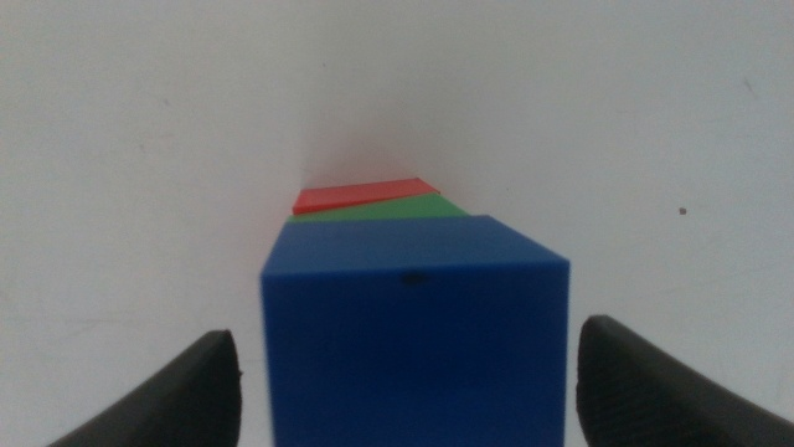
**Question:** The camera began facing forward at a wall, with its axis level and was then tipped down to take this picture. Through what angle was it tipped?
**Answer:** 78 degrees

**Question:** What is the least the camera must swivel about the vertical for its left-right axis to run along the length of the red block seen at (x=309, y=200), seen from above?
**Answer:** 7 degrees

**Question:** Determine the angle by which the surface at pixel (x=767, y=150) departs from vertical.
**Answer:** 90 degrees

